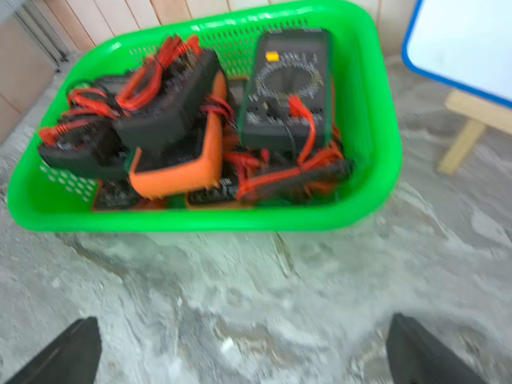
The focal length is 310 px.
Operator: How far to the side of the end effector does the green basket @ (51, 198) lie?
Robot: Left 0.208m.
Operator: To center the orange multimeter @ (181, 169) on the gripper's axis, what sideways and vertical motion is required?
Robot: Left 0.059m and down 0.040m.
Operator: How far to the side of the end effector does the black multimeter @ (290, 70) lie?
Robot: Right 0.041m.
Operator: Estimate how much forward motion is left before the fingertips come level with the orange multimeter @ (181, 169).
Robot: About 0.175m.
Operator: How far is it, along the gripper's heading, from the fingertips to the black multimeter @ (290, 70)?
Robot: About 0.256m.
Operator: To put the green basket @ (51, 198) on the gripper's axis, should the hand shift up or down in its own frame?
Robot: Down.
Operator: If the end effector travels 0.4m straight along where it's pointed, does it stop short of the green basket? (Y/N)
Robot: N.
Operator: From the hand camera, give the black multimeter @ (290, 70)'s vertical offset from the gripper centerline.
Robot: Up 0.022m.
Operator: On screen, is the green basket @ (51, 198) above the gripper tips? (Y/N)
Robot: Y.
